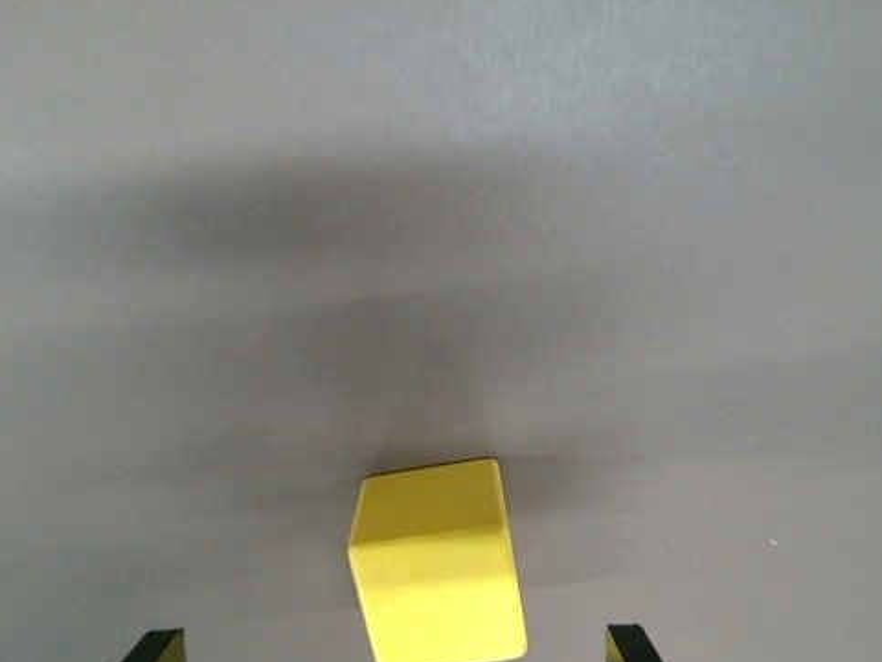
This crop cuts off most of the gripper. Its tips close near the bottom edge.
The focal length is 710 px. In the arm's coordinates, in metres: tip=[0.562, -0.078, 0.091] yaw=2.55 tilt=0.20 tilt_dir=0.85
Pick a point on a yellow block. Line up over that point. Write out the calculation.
Yellow block: pixel (436, 567)
Where the gripper would land: (415, 484)
Offset right in the image ≈ 0.007 m
Offset up in the image ≈ -0.014 m
Image right, in the arm's axes = (cos(yaw), sin(yaw)) = (cos(2.55), sin(2.55)) = (-0.830, 0.558)
Image up, in the arm's axes = (-sin(yaw), cos(yaw)) = (-0.558, -0.830)
Move = offset right * image right + offset up * image up = 0.007 * (-0.830, 0.558) + (-0.014) * (-0.558, -0.830) = (0.002, 0.016) m
New position = tip + move = (0.562, -0.078) + (0.002, 0.016) = (0.564, -0.062) m
Distance to move = sqrt(0.002^2 + 0.016^2) = 0.016 m
Lined up before moving (within 0.02 m)? 0.016 < 0.02, so yes
